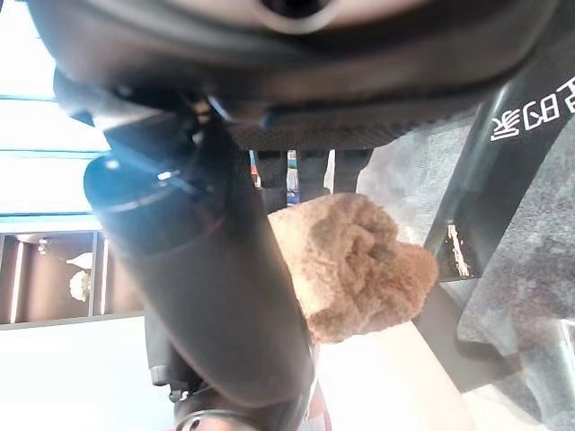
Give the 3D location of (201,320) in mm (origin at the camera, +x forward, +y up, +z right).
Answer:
(65, -23, -20)

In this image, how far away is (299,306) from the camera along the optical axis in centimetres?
9.1

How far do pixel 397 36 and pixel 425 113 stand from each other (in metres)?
0.02

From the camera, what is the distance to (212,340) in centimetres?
6.9

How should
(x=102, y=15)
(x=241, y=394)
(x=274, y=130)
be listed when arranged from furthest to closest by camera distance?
(x=241, y=394) > (x=274, y=130) > (x=102, y=15)

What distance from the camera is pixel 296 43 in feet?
0.14

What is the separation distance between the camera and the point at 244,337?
0.07 metres

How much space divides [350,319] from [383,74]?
0.08m

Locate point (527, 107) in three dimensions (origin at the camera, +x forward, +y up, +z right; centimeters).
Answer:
(24.9, 11.1, 22.6)

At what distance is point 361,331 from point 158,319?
0.219 feet

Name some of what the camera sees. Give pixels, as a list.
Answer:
- cloth (350, 260)

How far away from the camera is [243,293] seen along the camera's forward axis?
65mm

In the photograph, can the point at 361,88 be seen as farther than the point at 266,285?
No

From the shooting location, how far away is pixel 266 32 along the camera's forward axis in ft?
0.14

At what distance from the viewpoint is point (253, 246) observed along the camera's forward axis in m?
0.07

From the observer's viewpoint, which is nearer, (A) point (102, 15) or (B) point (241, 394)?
(A) point (102, 15)

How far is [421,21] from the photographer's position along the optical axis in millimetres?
41

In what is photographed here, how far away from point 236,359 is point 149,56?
7.3cm
